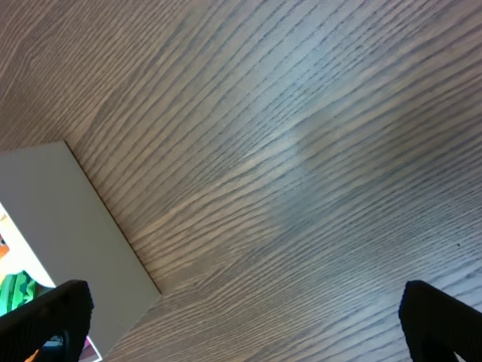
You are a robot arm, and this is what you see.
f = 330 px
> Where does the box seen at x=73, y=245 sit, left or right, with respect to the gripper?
For the box seen at x=73, y=245, it's left.
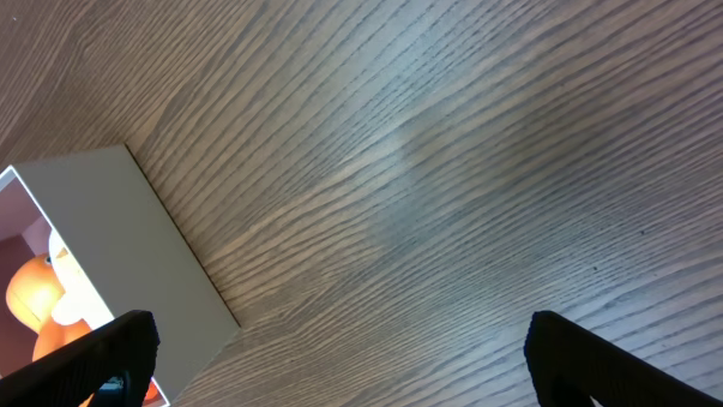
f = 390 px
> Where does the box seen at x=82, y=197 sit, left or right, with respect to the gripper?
For the box seen at x=82, y=197, it's left.
